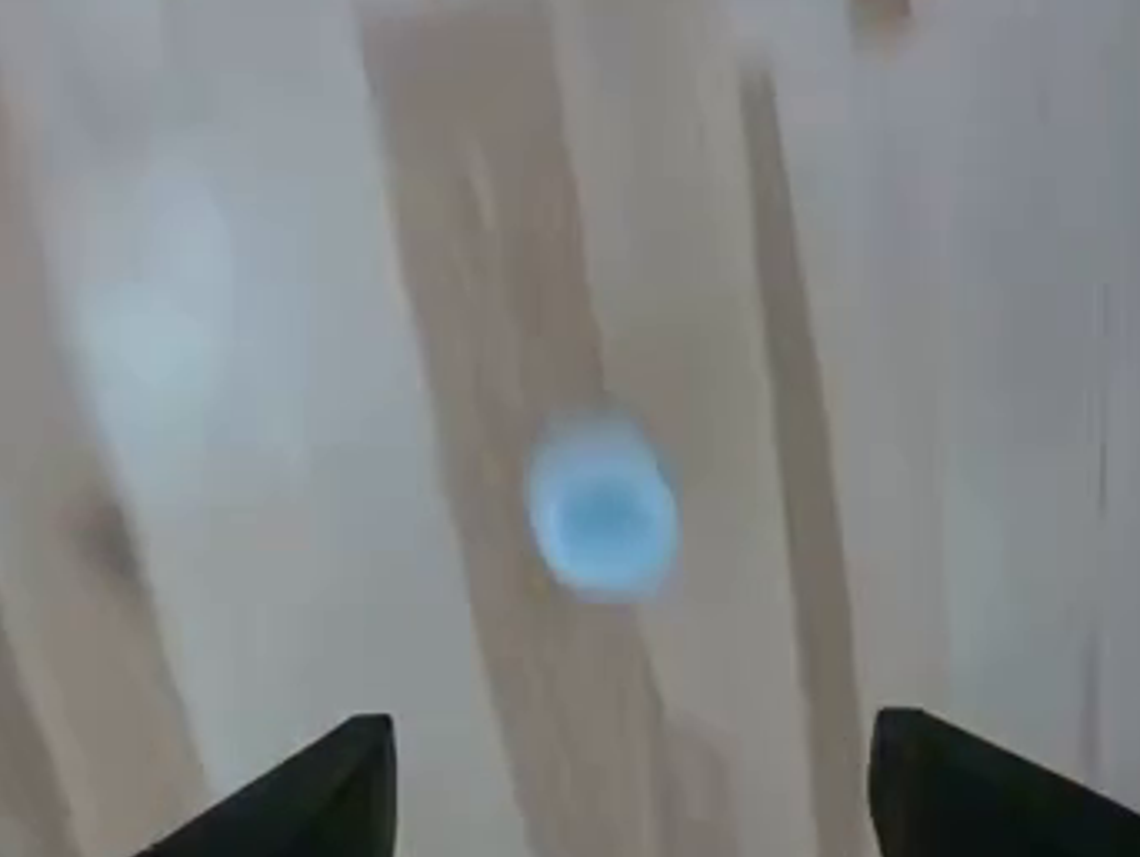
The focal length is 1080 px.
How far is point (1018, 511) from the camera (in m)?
0.302
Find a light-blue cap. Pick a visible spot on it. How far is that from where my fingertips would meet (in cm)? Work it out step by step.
Where the fingertips would meet: pixel (633, 763), depth ≈ 11.0 cm
Light-blue cap: pixel (601, 511), depth ≈ 23.5 cm
Forward = object depth - fingertip depth = 23.5 - 11.0 = 12.5 cm
Right of the fingertips ≈ 0.5 cm
Down from the fingertips ≈ -3.3 cm
Straight-line distance = √(forward² + right² + down²) = √(12.5² + 0.5² + (-3.3)²) = 12.9 cm
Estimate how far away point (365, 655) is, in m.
0.310
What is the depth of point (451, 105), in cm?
26.7
